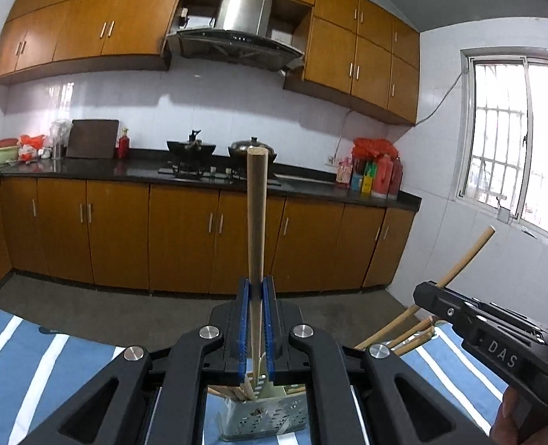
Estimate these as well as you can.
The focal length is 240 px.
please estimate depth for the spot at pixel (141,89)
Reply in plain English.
The camera sees the spot at pixel (141,89) at a depth of 140.9 centimetres.
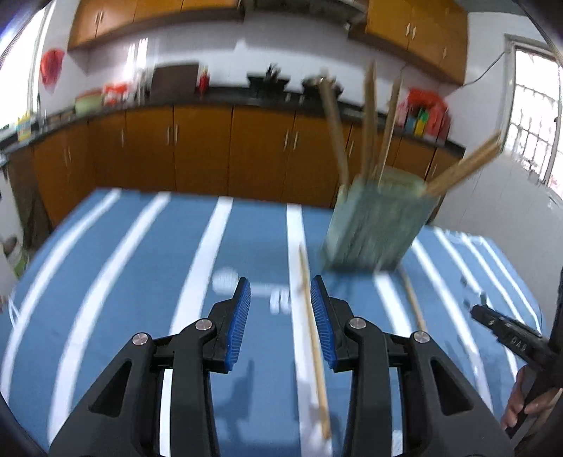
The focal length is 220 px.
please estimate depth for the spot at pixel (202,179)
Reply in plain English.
The camera sees the spot at pixel (202,179) at a depth of 139.3 centimetres.
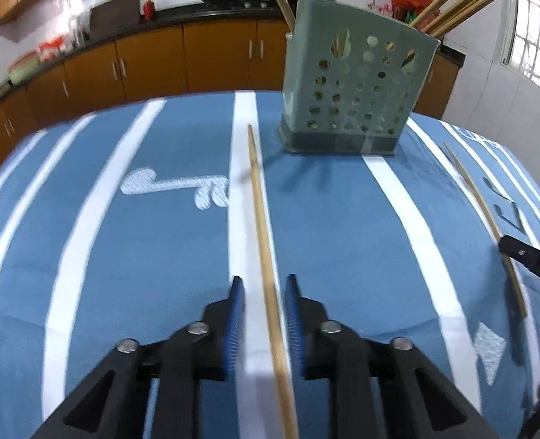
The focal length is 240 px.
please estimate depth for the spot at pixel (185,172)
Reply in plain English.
The camera sees the spot at pixel (185,172) at a depth of 19.3 centimetres.
